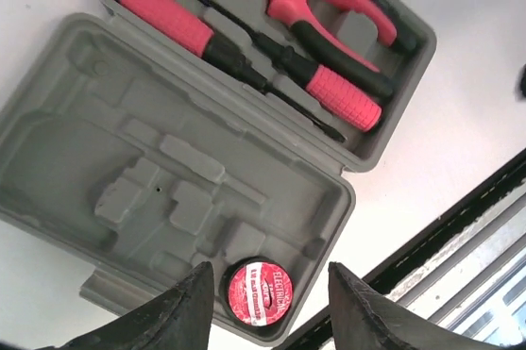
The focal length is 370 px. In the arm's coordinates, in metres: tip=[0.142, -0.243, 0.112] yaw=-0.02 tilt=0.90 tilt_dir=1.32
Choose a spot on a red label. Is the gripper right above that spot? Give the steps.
Red label: pixel (261, 291)
Where the gripper would land: (233, 255)
Offset right in the picture: about 0.017 m
Offset up in the picture: about -0.024 m
Picture right, in the arm's axes = (cos(yaw), sin(yaw)) = (cos(-0.02), sin(-0.02)) = (1.000, -0.020)
Picture up, in the arm's axes = (-sin(yaw), cos(yaw)) = (0.020, 1.000)
Move = offset right * picture right + offset up * picture up = 0.017 * (1.000, -0.020) + (-0.024) * (0.020, 1.000) = (0.017, -0.024) m
Goal = tip + move = (0.142, -0.243) + (0.017, -0.024) = (0.159, -0.267) m
Distance to move = sqrt(0.017^2 + (-0.024)^2) = 0.029 m
Lined up (within 0.02 m)? 0.029 >= 0.02, so no
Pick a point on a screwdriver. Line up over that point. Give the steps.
Screwdriver: pixel (166, 16)
Where the gripper would land: (233, 255)
Offset right in the picture: about -0.039 m
Offset up in the picture: about 0.142 m
Picture right, in the arm's axes = (cos(yaw), sin(yaw)) = (cos(-0.02), sin(-0.02)) = (1.000, -0.020)
Picture up, in the arm's axes = (-sin(yaw), cos(yaw)) = (0.020, 1.000)
Move = offset right * picture right + offset up * picture up = -0.039 * (1.000, -0.020) + 0.142 * (0.020, 1.000) = (-0.036, 0.143) m
Goal = tip + move = (0.142, -0.243) + (-0.036, 0.143) = (0.106, -0.100) m
Distance to move = sqrt((-0.036)^2 + 0.143^2) = 0.147 m
Lined up before the move (within 0.02 m)? 0.147 >= 0.02, so no
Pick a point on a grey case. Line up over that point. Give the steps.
Grey case: pixel (128, 153)
Where the gripper would land: (233, 255)
Offset right in the picture: about -0.062 m
Offset up in the picture: about 0.065 m
Picture right, in the arm's axes = (cos(yaw), sin(yaw)) = (cos(-0.02), sin(-0.02)) = (1.000, -0.020)
Picture up, in the arm's axes = (-sin(yaw), cos(yaw)) = (0.020, 1.000)
Move = offset right * picture right + offset up * picture up = -0.062 * (1.000, -0.020) + 0.065 * (0.020, 1.000) = (-0.061, 0.066) m
Goal = tip + move = (0.142, -0.243) + (-0.061, 0.066) = (0.081, -0.177) m
Distance to move = sqrt((-0.061)^2 + 0.066^2) = 0.090 m
Lined up before the move (within 0.02 m)? 0.090 >= 0.02, so no
